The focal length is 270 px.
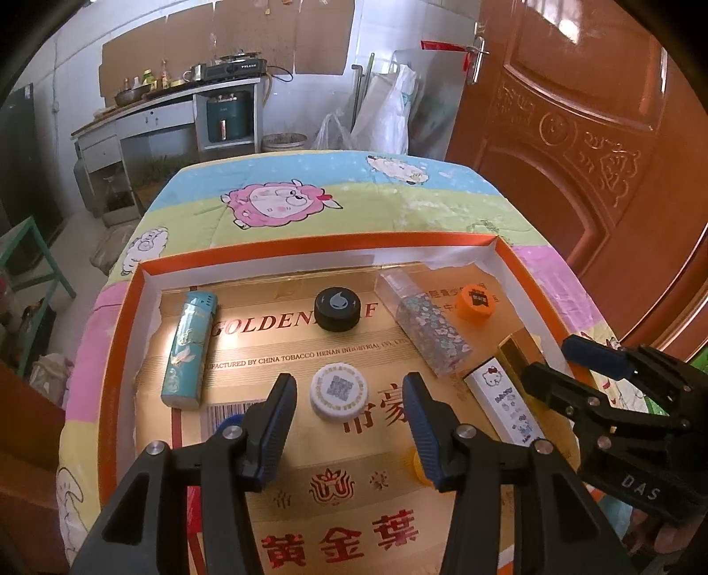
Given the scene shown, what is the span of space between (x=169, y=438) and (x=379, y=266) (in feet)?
0.62

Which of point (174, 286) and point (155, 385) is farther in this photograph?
point (174, 286)

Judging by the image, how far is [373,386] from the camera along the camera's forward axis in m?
0.15

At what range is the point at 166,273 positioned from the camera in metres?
0.16

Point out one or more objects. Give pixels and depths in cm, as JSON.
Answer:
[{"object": "teal lighter", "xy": [189, 350], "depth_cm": 13.3}, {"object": "gold box", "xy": [518, 361], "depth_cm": 15.6}, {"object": "floral box", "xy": [432, 334], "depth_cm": 14.9}, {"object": "shallow orange-rimmed cardboard tray", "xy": [310, 248], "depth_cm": 18.5}, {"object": "QR code", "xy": [339, 395], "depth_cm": 12.8}, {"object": "black cap", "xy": [337, 308], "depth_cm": 16.6}]

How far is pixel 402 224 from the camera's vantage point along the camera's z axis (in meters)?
0.26

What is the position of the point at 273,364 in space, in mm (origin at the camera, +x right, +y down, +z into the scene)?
(-44, 31, 148)

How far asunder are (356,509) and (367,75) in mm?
2021

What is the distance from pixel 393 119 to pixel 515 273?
116.8 centimetres

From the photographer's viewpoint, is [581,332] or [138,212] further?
[138,212]

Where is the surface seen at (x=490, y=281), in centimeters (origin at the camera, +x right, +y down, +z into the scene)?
(12.1, -2.4, 21.5)

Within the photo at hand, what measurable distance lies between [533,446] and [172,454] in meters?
0.12

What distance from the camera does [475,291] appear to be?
0.19 meters

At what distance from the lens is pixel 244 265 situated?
0.588 ft

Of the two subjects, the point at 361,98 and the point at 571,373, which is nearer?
the point at 571,373

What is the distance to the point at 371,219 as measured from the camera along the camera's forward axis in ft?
0.86

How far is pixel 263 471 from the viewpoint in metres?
0.07

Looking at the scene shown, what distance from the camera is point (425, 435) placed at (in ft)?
0.28
